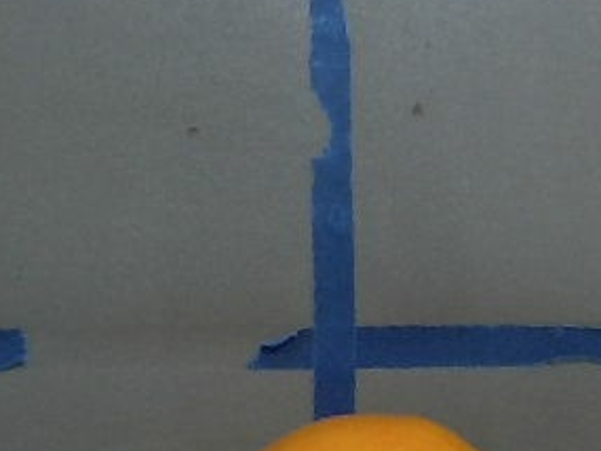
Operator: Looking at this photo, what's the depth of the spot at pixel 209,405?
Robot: 22.7 centimeters, roughly.
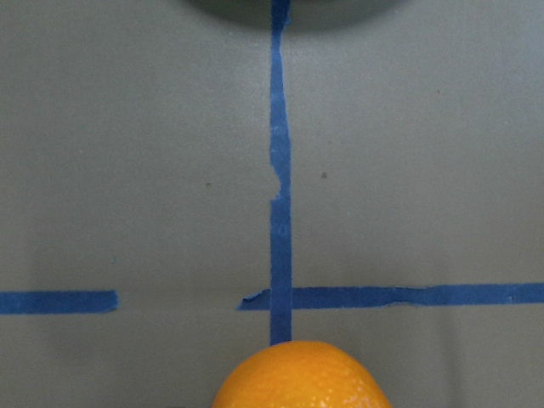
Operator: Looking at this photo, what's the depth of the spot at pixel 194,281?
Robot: 17.6 centimeters, roughly.
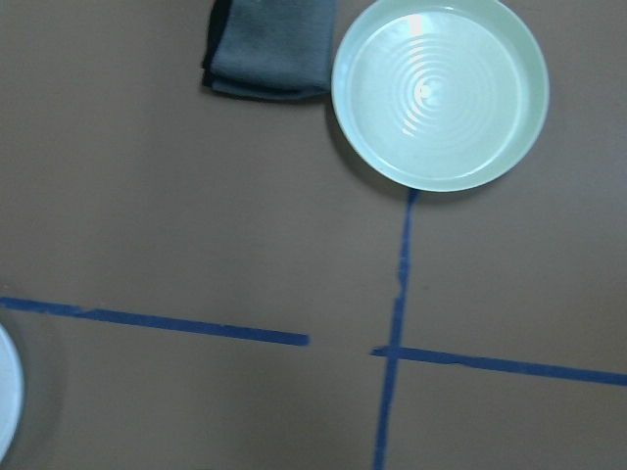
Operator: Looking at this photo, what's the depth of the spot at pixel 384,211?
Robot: 39.6 centimeters, roughly.
